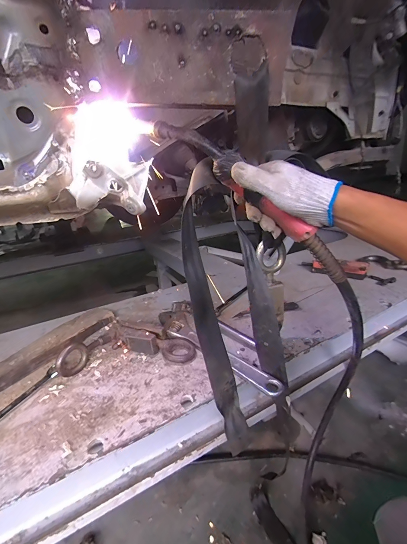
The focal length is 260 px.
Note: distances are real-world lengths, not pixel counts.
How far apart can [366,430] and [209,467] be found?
583 millimetres

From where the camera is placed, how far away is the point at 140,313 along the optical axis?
756mm

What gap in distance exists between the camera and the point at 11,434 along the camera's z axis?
415mm

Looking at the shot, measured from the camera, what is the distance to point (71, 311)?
215.1cm

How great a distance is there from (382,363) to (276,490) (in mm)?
777

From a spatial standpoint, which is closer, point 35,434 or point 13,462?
point 13,462

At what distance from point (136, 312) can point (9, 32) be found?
0.609 metres

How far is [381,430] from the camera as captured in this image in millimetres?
949

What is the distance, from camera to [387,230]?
0.321 metres

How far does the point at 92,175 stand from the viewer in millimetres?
363

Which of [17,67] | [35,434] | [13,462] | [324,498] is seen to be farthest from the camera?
[324,498]

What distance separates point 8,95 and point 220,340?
1.512ft

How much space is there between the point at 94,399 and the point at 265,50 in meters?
0.602

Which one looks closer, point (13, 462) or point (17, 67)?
point (17, 67)

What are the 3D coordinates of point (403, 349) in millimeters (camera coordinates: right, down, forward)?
(958, 370, 1252)

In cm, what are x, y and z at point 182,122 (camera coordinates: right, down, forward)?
(-6.3, -43.6, 76.3)

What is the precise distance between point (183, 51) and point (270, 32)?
11.4 cm

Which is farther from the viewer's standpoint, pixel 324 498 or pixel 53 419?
pixel 324 498

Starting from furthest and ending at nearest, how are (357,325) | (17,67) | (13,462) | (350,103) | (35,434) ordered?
(350,103), (357,325), (35,434), (13,462), (17,67)

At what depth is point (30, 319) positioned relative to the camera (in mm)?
2037

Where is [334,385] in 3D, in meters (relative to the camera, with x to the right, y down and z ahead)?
(0.560, 0.484, 1.120)

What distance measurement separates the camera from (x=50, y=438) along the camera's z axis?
0.402 meters

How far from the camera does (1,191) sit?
14.06 inches
